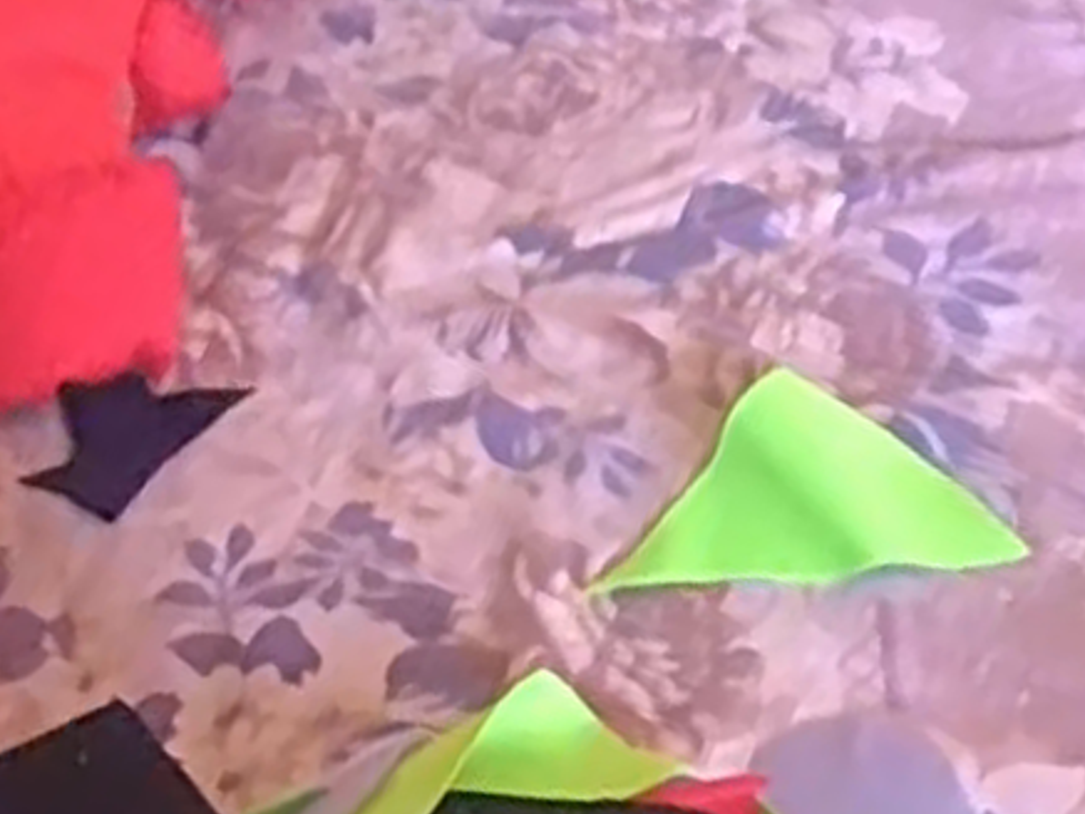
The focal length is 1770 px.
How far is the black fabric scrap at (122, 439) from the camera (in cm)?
85.0
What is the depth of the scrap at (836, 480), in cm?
80.6
